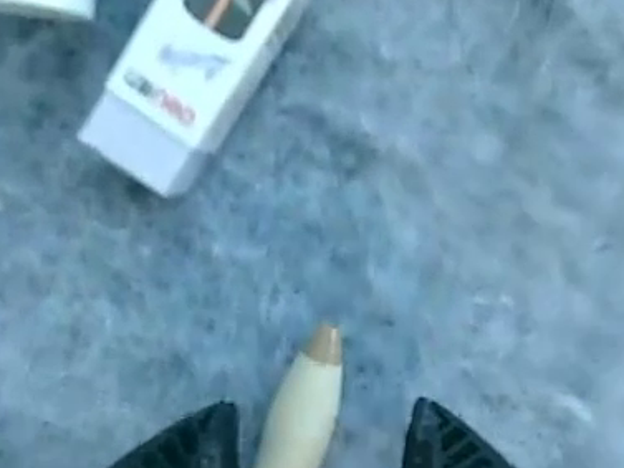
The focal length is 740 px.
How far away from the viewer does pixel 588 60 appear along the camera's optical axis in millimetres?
118

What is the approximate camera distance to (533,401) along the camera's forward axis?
0.409 feet

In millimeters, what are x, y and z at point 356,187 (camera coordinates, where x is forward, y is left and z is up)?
(121, -7, 7)

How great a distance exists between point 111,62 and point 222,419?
0.059 meters

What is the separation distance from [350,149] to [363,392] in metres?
0.041

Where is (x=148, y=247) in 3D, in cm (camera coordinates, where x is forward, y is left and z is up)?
(12.3, 2.7, -0.2)

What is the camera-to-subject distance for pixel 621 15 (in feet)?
0.386

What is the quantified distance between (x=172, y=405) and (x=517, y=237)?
0.211 ft

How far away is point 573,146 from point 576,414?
0.145 feet

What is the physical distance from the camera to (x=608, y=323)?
0.403ft

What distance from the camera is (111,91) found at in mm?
106

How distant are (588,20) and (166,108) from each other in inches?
2.57

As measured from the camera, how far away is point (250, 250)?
4.84 inches

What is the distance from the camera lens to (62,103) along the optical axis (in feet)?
0.399

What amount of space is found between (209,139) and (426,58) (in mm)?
36

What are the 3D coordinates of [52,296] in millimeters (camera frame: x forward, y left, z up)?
(125, 44, -11)

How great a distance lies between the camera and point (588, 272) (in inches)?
4.80

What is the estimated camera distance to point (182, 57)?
105 mm
